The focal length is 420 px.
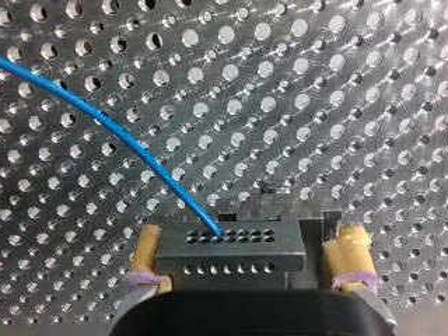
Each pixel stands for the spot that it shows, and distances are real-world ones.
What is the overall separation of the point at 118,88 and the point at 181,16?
65 mm

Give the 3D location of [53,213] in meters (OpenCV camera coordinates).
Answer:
(-0.131, 0.035, 0.333)

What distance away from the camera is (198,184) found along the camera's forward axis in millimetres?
318

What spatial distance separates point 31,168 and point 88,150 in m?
0.046

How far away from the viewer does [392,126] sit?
28.0cm

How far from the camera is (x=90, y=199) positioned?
1.073 ft

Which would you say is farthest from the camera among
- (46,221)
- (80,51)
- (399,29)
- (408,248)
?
(46,221)

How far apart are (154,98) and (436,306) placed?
274mm

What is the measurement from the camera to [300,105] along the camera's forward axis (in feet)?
0.922

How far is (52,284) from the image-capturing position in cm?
36.0

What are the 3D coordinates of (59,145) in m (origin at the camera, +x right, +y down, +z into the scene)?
(-0.118, -0.016, 0.312)

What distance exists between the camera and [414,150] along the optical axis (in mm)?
285

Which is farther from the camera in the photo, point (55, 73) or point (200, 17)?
point (55, 73)

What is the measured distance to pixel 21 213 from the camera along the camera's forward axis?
1.096ft

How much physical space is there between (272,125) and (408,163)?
9.9 centimetres

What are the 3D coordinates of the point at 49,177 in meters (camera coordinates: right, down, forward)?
(-0.129, 0.007, 0.321)

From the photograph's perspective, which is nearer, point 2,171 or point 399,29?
point 399,29

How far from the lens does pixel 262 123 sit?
0.288 m

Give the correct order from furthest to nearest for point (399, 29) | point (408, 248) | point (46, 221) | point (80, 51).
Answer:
point (46, 221)
point (408, 248)
point (80, 51)
point (399, 29)

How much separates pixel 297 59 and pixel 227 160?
0.085m

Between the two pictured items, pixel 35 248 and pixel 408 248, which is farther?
pixel 35 248

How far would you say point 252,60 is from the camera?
0.896 ft
